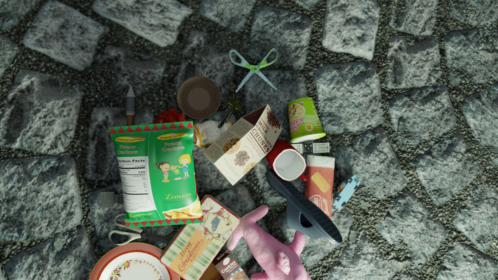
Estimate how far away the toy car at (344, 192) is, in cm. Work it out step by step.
Opposite edges: (355, 174), (333, 206)
Actual size ≈ 11.0 cm
Apparent size = √((355 − 333)² + (206 − 174)²) = 39 px
Focal length ≈ 360 px
Depth = focal length × actual size ÷ apparent size = 360 × 11.0 ÷ 39 = 101.5 cm
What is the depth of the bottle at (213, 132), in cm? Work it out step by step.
Opposite edges: (193, 136), (232, 125)
Actual size ≈ 10.8 cm
Apparent size = √((232 − 193)² + (136 − 125)²) = 41 px
Depth = focal length × actual size ÷ apparent size = 360 × 10.8 ÷ 41 = 94.8 cm
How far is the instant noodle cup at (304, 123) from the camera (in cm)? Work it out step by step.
Opposite edges: (306, 97), (306, 141)
Actual size ≈ 12.0 cm
Apparent size = 141 − 97 = 44 px
Depth = focal length × actual size ÷ apparent size = 360 × 12.0 ÷ 44 = 98.2 cm
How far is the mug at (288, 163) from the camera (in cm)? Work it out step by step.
Opposite edges: (272, 148), (306, 180)
Actual size ≈ 12.4 cm
Apparent size = √((306 − 272)² + (180 − 148)²) = 47 px
Depth = focal length × actual size ÷ apparent size = 360 × 12.4 ÷ 47 = 95.0 cm
